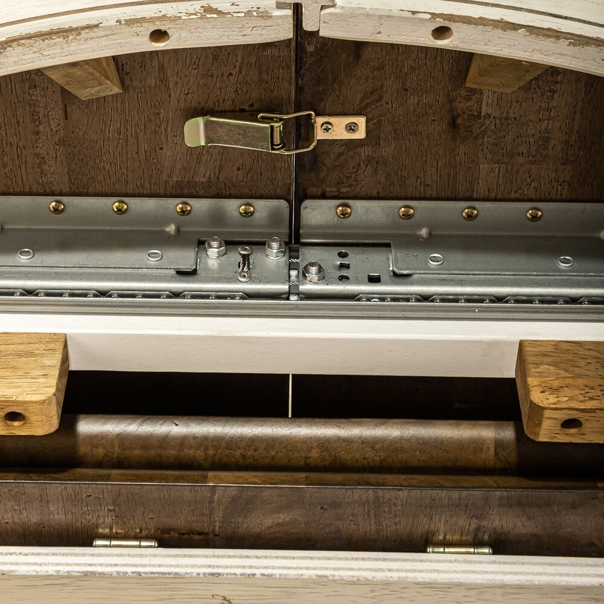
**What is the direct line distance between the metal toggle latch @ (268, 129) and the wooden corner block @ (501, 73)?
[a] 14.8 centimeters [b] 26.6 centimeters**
[a]

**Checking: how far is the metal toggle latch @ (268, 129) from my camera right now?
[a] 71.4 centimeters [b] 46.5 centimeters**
[a]

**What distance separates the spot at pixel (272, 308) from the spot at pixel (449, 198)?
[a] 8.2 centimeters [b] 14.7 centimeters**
[b]

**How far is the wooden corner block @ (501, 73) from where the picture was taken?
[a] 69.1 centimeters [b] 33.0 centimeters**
[a]

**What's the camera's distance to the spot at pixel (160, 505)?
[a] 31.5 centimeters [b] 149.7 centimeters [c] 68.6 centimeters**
[c]

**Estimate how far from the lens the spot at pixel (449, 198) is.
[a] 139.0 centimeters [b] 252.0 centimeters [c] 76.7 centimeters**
[c]

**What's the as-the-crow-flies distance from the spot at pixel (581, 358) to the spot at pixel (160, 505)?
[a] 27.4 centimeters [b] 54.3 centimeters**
[a]

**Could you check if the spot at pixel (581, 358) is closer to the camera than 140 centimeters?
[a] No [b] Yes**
[b]

